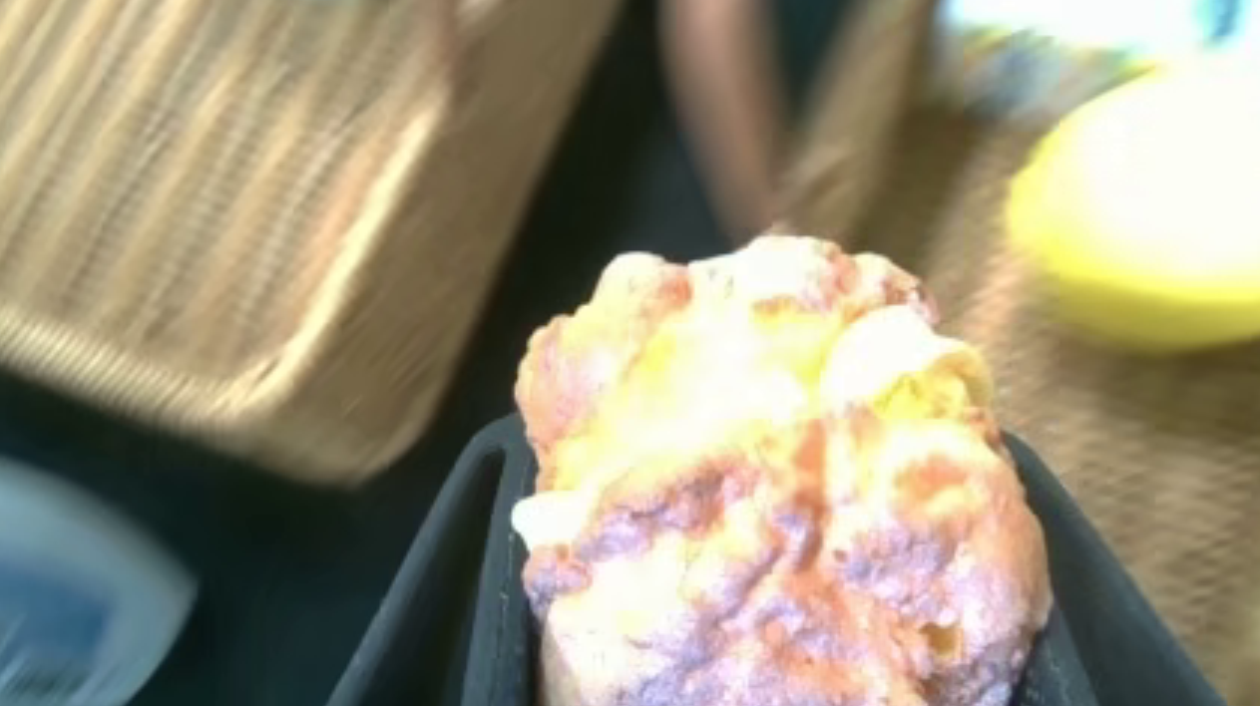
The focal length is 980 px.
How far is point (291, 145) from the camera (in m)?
0.299
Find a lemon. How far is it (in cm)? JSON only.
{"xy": [1219, 195], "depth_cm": 20.0}
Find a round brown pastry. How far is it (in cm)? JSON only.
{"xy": [785, 572], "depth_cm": 7.8}
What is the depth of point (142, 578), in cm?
26.0
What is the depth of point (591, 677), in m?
0.078
